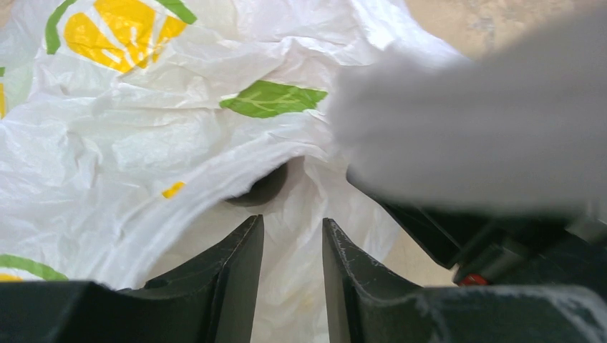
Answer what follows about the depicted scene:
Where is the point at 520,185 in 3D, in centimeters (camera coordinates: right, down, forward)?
(8.2, 0.4, 11.8)

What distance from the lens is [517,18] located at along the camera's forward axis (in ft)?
1.05

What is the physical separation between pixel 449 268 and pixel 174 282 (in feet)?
0.45

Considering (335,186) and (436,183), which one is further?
(335,186)

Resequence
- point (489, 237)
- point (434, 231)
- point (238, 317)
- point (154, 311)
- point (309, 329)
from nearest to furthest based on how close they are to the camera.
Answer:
point (154, 311) → point (238, 317) → point (489, 237) → point (434, 231) → point (309, 329)

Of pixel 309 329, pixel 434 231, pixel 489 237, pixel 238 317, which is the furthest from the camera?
pixel 309 329

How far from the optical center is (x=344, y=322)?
7.5cm

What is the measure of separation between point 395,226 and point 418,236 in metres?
0.12

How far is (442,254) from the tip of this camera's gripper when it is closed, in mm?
82

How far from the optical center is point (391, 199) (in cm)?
17.8

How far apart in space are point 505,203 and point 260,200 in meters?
0.18

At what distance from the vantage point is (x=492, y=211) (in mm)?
133

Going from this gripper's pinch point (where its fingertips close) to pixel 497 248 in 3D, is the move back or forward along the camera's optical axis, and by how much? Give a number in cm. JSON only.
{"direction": "back", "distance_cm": 2.1}

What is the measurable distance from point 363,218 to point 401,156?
13.3 centimetres

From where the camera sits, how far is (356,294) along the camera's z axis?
0.210 feet

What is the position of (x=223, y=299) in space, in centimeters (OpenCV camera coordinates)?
(-2.2, 3.2, 7.9)

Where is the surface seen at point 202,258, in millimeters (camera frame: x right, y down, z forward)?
(-32, 26, 94)

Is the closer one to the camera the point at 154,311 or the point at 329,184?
the point at 154,311

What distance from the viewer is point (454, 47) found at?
0.30 meters

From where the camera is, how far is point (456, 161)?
13.7cm

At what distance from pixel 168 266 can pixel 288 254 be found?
0.10m

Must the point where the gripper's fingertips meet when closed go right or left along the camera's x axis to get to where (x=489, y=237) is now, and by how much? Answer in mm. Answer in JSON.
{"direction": "right", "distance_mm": 87}

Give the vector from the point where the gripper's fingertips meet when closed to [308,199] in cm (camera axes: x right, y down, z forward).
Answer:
(0.8, -0.2, 12.5)

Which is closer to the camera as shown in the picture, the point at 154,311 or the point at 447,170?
the point at 154,311

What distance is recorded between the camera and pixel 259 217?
0.492ft

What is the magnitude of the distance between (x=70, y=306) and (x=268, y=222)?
236 millimetres

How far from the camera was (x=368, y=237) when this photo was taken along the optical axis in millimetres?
285
